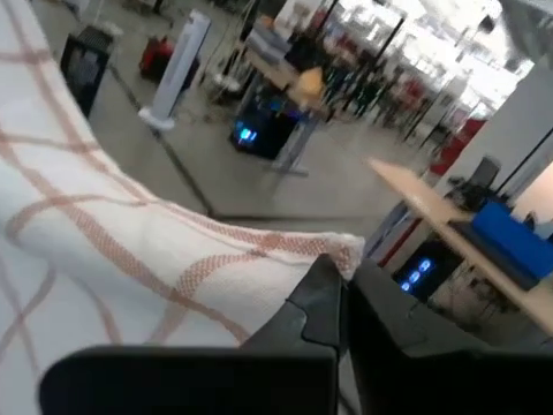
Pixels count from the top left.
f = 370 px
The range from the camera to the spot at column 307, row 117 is 3.57 m.
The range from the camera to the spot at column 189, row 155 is 3.09 m.
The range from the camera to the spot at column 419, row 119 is 5.37 m.
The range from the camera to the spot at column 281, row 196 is 3.36 m.
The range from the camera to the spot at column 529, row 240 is 2.30 m.
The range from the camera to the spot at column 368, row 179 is 5.15 m.
